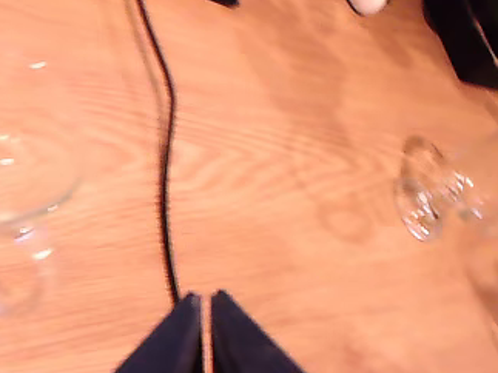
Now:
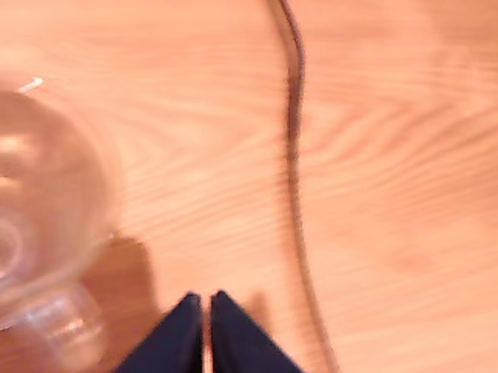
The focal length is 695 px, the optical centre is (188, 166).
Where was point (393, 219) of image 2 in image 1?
[241, 242]
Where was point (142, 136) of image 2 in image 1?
[41, 149]
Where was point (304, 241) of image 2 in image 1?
[174, 253]
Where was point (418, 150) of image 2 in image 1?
[259, 190]
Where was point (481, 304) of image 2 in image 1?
[305, 316]
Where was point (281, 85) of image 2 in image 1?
[154, 124]
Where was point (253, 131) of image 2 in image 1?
[133, 158]
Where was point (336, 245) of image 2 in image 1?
[199, 259]
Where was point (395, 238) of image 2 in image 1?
[243, 257]
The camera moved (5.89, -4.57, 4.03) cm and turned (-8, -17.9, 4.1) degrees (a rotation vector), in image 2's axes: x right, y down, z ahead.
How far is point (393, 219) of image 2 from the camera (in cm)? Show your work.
In image 1: (241, 242)
Lens distortion: small
With the camera's turn undone = (241, 242) rotated by (8, 17.9, -4.1) degrees = (474, 134)
Parallax in y = 134 - 219 = -85 px
Pixels from centre = 134 - 166 = -32 px
Depth = (focal length × move down - pixels from centre × move ahead) / parallax = (695 × (-4.57) - (-32) × 4.03) / (-85) = (-3176.15 - (-128.96)) / (-85) = -3047.19 / (-85) = 35.8 cm
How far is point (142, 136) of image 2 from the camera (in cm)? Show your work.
In image 1: (41, 149)
Lens distortion: small
With the camera's turn undone = (41, 149) rotated by (8, 17.9, -4.1) degrees = (256, 54)
Parallax in x = 256 - 142 = 114 px
Pixels from centre = 256 - 188 = 68 px
Depth = (focal length × move right - pixels from centre × move ahead) / parallax = (695 × 5.89 - 68 × 4.03) / 114 = (4093.55 - 274.04) / 114 = 3819.51 / 114 = 33.5 cm
